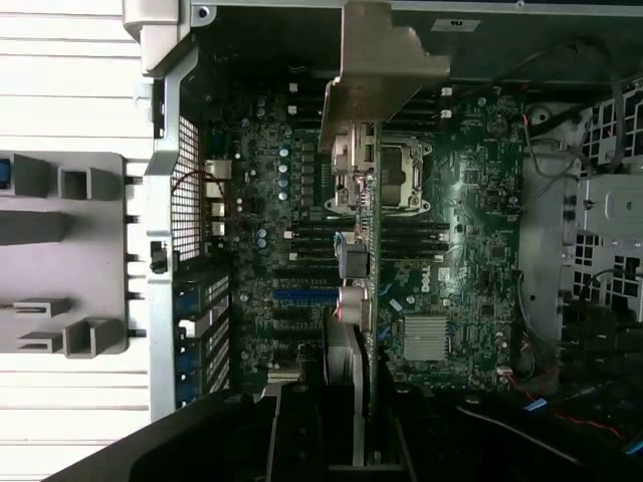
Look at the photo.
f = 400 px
Input: what is distance of the spot at pixel x=250, y=303 to the camera
I need it in cm.
Output: about 39.4 centimetres
Input: Find the silver end bracket and give the pixel.
Output: x=381, y=62
